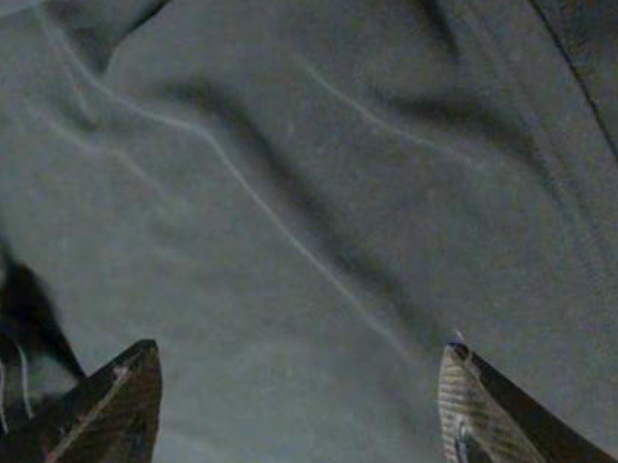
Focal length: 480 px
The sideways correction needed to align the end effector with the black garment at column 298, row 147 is 0.002 meters left.
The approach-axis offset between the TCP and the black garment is 0.119 meters.
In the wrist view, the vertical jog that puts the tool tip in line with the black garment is 0.011 meters up.
